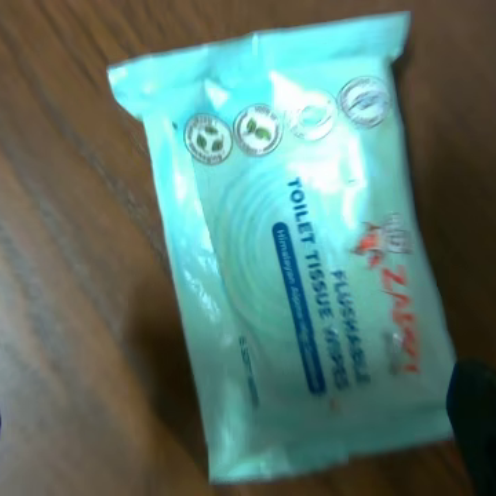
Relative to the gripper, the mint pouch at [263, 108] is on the right.
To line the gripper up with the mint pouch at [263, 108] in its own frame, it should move 14 millimeters right and 54 millimeters up.
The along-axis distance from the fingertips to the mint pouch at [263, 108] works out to 59 millimeters.
